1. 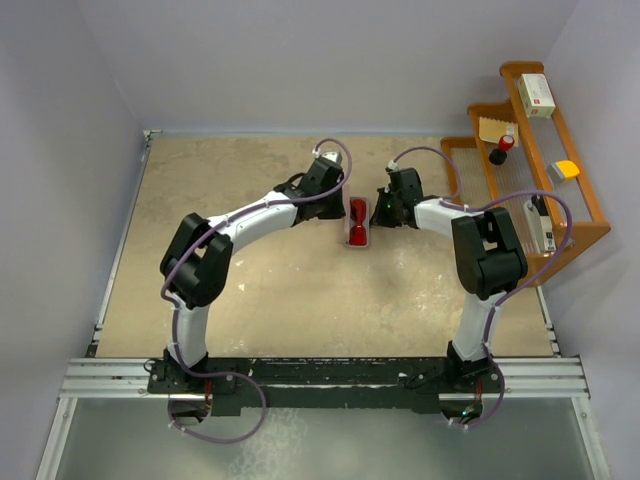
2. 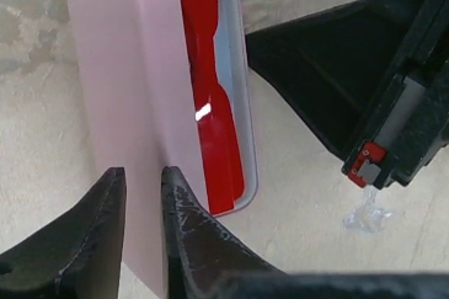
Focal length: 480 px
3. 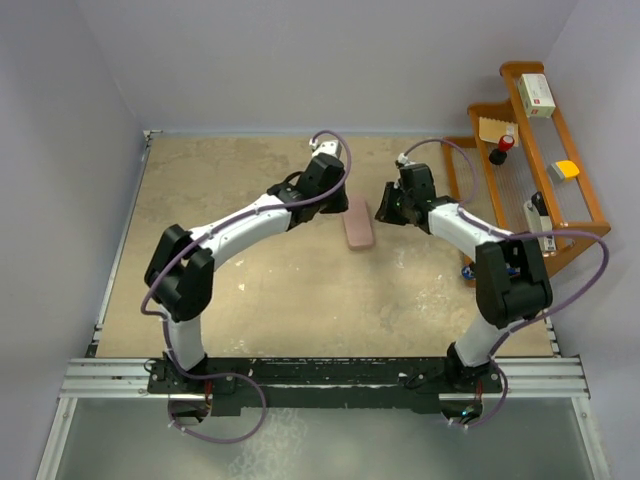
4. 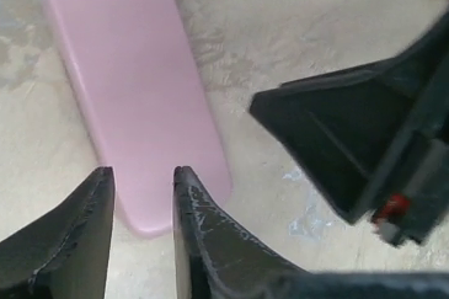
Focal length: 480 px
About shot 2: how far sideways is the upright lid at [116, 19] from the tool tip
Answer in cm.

0.9 cm to the left.

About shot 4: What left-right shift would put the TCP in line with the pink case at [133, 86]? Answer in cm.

1.1 cm to the left.

